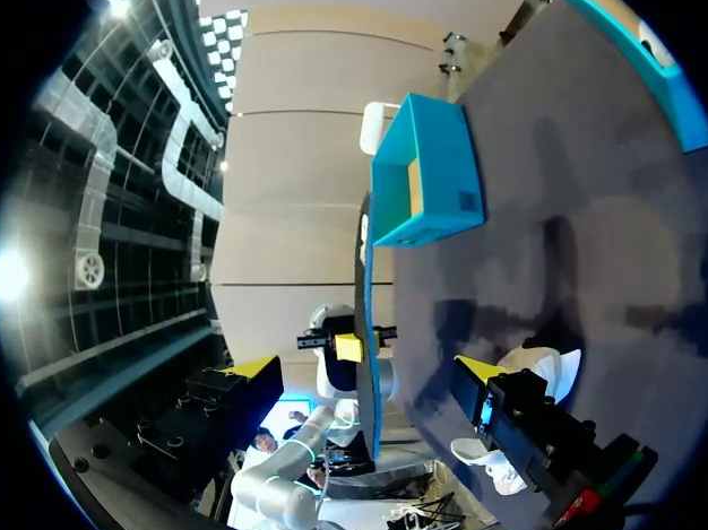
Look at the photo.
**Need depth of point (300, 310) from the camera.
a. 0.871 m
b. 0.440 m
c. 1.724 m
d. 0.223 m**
c

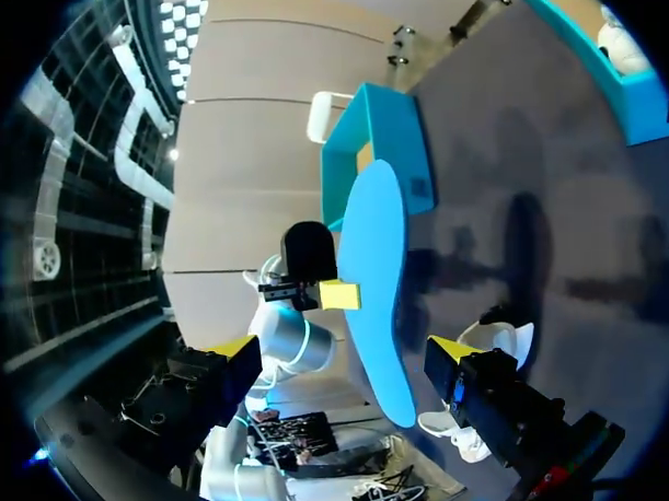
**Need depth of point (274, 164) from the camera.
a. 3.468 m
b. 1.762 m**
b

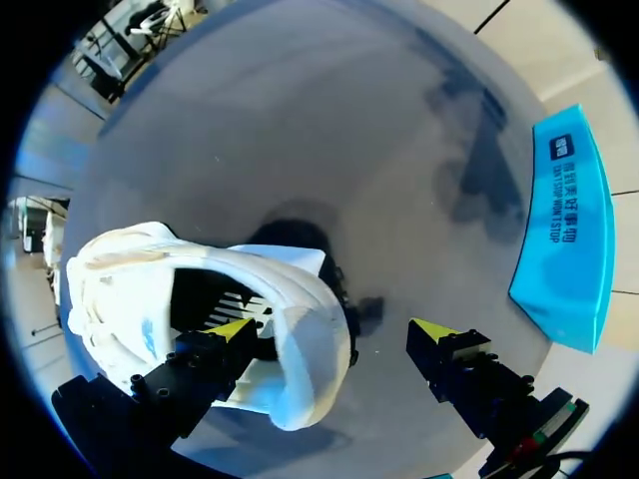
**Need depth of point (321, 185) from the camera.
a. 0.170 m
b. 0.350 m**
a

